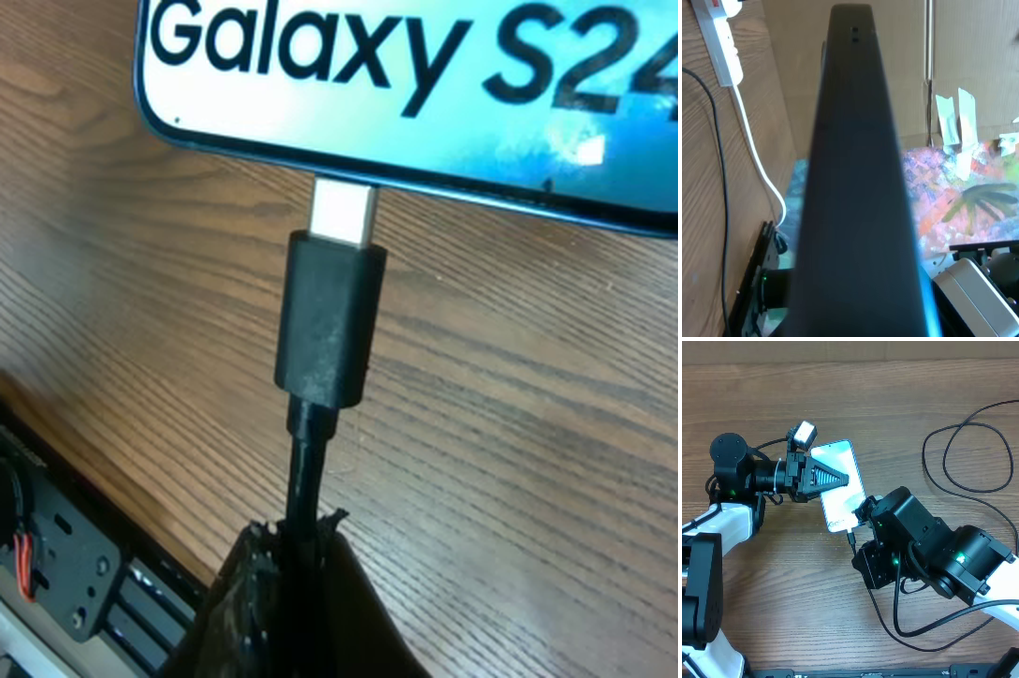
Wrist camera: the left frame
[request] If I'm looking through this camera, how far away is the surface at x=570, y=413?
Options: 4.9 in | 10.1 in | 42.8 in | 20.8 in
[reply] 10.1 in
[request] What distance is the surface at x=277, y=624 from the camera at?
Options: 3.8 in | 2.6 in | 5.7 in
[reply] 2.6 in
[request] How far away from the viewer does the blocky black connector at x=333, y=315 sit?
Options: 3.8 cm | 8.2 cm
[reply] 8.2 cm
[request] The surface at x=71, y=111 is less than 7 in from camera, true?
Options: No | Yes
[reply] No
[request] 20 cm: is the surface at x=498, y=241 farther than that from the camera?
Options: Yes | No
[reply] Yes
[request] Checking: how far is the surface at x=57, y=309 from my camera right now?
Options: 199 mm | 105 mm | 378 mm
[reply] 378 mm
